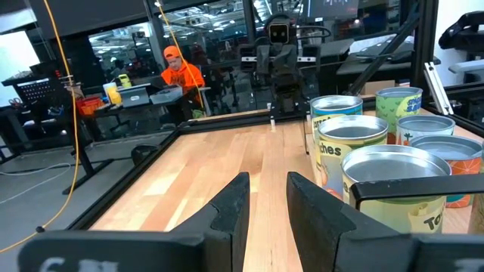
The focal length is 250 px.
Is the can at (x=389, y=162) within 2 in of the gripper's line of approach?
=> No
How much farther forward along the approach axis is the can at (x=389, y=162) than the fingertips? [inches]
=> 2.7 in
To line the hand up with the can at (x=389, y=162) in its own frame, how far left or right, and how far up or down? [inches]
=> Right: 3.9 in / down: 0.9 in
